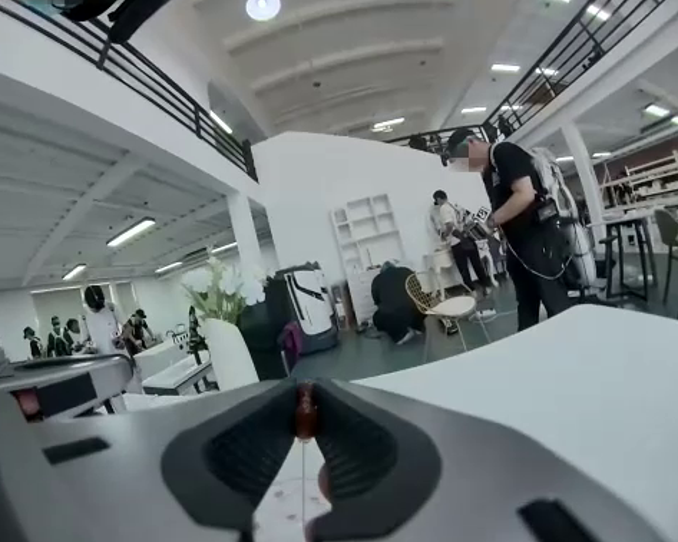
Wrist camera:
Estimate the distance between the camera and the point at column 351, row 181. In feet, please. It's about 12.5 ft away.
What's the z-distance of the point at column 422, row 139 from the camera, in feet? Its depth is about 18.6 ft.
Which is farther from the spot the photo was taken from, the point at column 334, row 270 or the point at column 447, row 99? The point at column 447, row 99 is further away.
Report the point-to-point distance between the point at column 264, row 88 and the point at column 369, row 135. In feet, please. That's roughly 16.1 ft.
